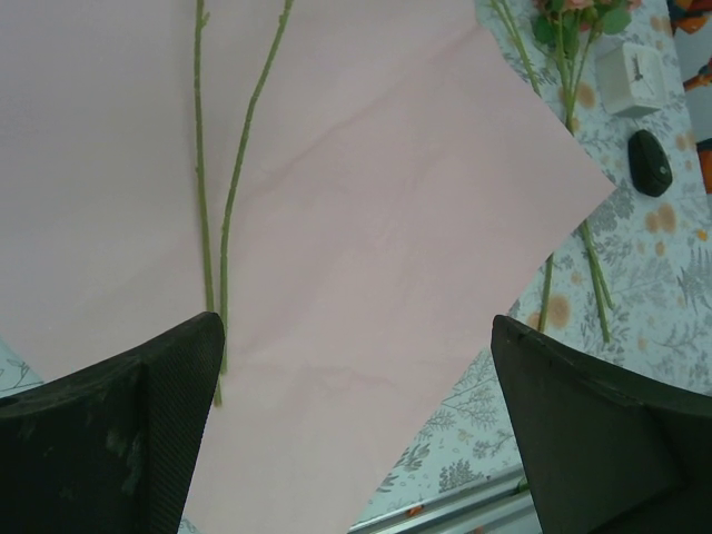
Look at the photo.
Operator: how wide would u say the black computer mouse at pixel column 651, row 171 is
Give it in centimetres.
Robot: Close to 5.1 centimetres.
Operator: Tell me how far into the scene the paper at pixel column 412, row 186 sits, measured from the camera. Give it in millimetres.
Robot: Depth: 435 millimetres.
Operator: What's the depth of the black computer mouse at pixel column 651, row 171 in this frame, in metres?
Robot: It's about 0.585 metres away.
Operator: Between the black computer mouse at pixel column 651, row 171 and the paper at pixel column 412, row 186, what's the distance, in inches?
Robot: I'd say 15.0 inches.
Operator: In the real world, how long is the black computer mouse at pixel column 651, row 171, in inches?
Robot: Around 3.7 inches, longest side.
